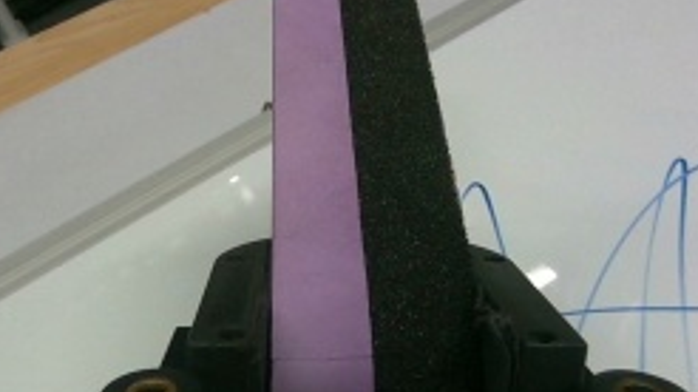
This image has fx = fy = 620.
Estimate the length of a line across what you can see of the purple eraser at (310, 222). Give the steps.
Real span ≈ 1.1 cm
Edges: (273, 222), (358, 222)
Span in the image = 358 - 273 = 85 px
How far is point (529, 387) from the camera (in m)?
0.07
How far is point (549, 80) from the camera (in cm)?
25.3
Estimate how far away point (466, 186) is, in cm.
22.5
